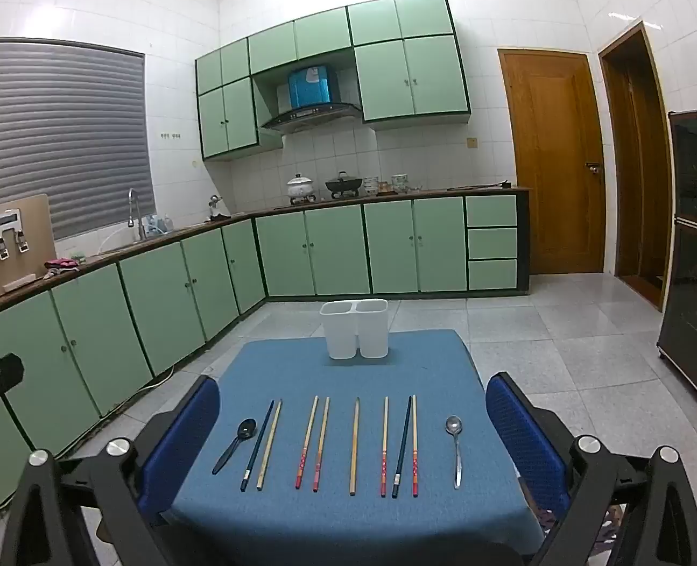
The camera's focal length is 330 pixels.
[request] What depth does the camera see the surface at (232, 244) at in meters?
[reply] 2.4 m
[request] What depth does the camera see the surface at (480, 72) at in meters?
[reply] 2.2 m
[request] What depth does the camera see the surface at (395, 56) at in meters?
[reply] 2.0 m
